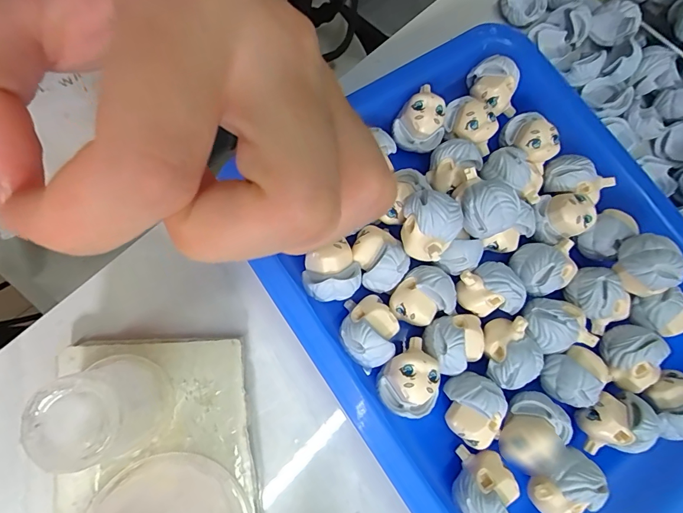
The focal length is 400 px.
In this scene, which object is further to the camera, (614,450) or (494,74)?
(494,74)

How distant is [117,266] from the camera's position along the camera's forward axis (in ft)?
0.569

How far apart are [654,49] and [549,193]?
0.366 feet

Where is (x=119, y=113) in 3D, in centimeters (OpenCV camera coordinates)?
(-3.5, -2.3, 6.3)

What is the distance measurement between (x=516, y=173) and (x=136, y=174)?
16.3 cm

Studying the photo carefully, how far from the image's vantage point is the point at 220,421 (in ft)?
0.512

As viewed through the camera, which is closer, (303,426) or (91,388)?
(91,388)

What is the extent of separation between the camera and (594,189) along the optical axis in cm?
18.4

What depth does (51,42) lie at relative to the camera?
0.087m

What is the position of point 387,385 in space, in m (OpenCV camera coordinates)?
(0.018, 0.052, 0.159)

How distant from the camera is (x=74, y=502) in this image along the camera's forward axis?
144 mm

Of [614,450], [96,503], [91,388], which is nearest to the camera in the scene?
[91,388]

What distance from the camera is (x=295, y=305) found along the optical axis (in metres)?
0.154

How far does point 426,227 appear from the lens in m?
0.154

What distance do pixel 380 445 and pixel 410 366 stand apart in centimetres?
3.0

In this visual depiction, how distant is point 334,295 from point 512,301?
2.94 inches

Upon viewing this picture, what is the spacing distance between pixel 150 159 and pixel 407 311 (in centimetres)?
12.2

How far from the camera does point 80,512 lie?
0.471 feet

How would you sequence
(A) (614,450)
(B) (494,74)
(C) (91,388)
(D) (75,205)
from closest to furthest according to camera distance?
(D) (75,205) < (C) (91,388) < (A) (614,450) < (B) (494,74)

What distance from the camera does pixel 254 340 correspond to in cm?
17.3

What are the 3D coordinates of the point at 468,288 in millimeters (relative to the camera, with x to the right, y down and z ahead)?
(54, 14, 170)

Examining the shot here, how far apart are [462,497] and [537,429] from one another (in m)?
0.041

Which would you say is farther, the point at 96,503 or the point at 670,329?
the point at 670,329
